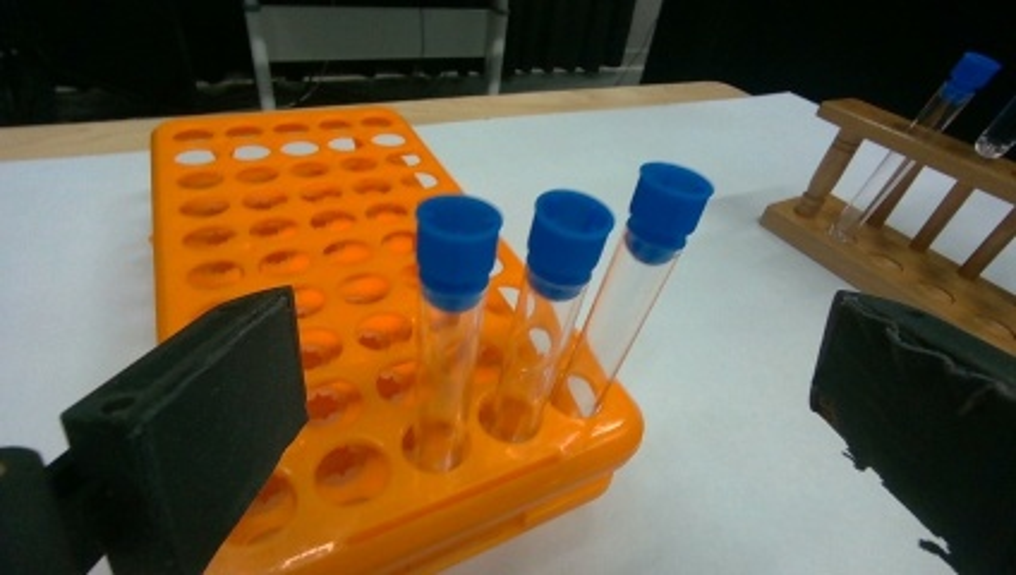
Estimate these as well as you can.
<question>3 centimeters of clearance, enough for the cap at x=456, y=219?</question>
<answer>Yes</answer>
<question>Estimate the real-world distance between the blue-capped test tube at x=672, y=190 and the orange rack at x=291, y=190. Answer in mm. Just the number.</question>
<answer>174</answer>
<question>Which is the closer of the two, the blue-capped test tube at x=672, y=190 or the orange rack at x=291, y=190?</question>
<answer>blue-capped test tube</answer>
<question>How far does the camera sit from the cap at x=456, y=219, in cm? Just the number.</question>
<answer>9.9</answer>
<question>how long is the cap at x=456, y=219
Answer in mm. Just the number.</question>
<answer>22</answer>
